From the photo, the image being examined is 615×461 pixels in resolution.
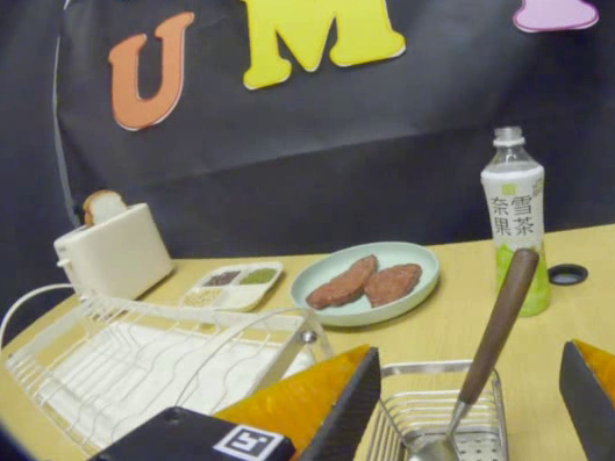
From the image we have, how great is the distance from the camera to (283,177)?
2.445ft

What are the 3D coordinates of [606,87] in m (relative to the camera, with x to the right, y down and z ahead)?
(0.479, -0.287, 0.437)

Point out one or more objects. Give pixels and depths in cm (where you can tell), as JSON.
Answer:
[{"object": "pale green plate", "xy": [420, 256], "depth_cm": 50.8}, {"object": "small divided tray", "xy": [237, 283], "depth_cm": 60.1}, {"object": "spoon", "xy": [474, 381]}, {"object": "white toaster", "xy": [115, 247]}, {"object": "white dish rack", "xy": [124, 358]}]

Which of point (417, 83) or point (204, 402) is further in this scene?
point (417, 83)

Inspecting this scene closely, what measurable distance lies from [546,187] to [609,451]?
0.61 m

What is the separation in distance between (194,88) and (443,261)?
67.3 cm

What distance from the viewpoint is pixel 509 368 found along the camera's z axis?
0.872 feet

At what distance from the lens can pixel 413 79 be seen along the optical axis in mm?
583

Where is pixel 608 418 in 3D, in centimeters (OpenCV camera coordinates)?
(7.5, 6.6, 6.7)

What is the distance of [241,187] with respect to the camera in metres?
0.80

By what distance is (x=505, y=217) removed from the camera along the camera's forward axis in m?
0.29

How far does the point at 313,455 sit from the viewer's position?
85 millimetres

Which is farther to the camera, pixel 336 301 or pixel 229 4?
pixel 229 4

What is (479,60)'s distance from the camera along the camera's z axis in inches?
20.58

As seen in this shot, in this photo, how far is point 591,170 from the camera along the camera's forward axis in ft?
1.63

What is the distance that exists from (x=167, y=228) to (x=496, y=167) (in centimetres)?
84.0

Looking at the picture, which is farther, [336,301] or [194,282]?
[194,282]

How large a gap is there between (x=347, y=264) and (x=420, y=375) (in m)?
0.28
